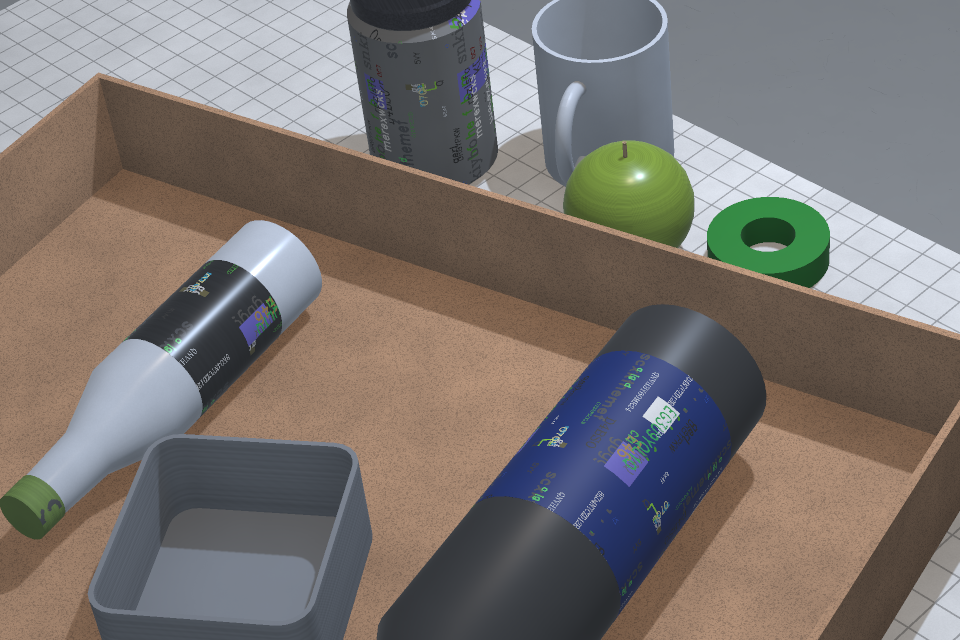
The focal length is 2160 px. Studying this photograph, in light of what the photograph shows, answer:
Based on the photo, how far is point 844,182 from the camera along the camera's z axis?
105.53 inches

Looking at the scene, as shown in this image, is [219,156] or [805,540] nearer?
[805,540]

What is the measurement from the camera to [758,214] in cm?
128.1

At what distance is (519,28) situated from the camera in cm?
301.4

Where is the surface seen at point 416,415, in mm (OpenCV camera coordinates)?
(-35, 53, 1202)

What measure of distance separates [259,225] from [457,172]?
0.152 metres

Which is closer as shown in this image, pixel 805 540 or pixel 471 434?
pixel 805 540

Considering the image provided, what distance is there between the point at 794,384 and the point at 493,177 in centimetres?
27.4

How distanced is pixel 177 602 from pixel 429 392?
195 millimetres

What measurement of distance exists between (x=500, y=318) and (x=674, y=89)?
1.656 m

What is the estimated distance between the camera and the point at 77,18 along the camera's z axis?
1559 mm

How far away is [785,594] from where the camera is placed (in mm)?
1077

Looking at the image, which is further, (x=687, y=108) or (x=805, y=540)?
(x=687, y=108)

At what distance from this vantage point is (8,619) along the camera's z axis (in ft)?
3.665

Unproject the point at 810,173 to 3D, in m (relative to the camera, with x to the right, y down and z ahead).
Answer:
(0.413, -0.183, 2.701)

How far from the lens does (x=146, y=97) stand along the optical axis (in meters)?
1.347

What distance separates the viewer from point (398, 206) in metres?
1.278
